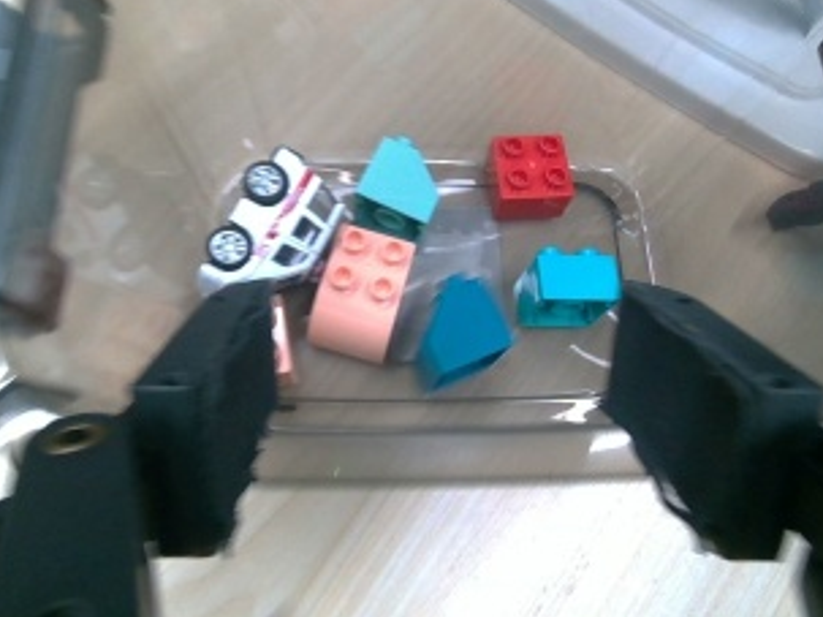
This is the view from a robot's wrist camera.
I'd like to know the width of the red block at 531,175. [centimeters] 3.5cm
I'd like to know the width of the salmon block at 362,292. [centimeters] 3.2cm
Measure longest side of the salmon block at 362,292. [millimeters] 51mm
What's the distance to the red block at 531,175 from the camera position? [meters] 0.253m
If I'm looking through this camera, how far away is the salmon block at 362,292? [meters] 0.229m
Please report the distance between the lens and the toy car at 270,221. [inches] 8.6in
